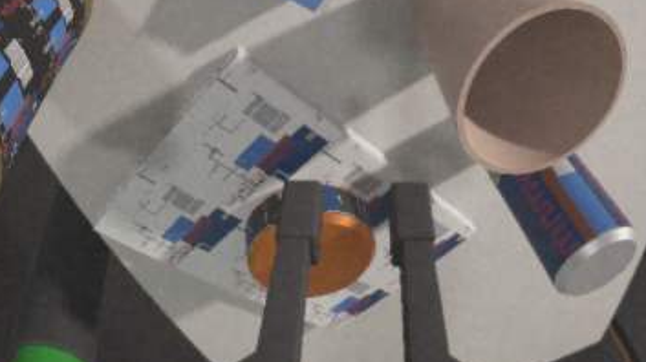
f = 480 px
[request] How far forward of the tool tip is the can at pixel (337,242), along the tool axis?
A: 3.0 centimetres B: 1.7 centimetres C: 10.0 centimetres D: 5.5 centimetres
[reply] C
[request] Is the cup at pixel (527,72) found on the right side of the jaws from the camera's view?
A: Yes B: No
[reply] A
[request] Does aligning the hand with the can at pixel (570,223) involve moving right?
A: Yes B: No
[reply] A
